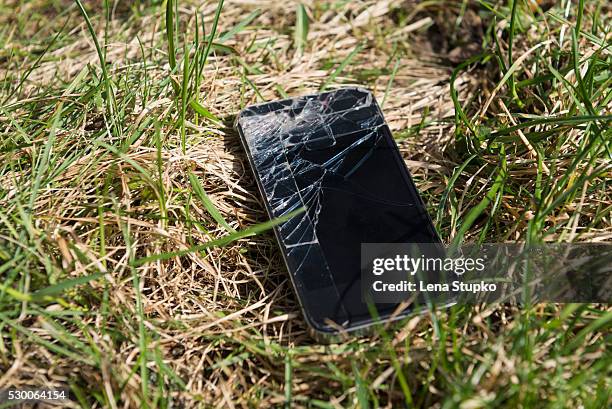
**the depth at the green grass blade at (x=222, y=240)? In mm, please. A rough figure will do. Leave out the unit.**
371

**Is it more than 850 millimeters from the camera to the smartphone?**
No.

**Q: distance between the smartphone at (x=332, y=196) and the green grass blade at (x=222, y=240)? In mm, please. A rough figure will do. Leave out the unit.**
57

